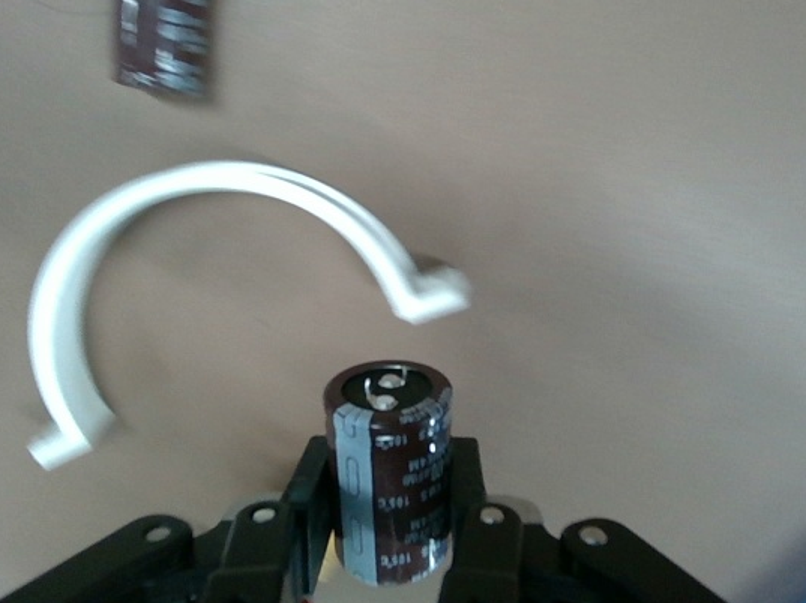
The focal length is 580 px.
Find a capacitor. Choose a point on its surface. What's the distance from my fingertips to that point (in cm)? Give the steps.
Where the fingertips would meet: pixel (391, 490), depth ≈ 16.4 cm
Capacitor: pixel (389, 467), depth ≈ 12.7 cm
Ahead = object depth − fingertip depth = 12.7 − 16.4 = -3.7 cm
Right of the fingertips ≈ 0.2 cm
Down from the fingertips ≈ -1.9 cm
Straight-line distance = √(ahead² + right² + down²) = √((-3.7)² + 0.2² + (-1.9)²) = 4.2 cm
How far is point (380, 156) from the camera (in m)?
0.241
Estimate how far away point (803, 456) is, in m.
0.300
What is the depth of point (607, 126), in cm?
24.2
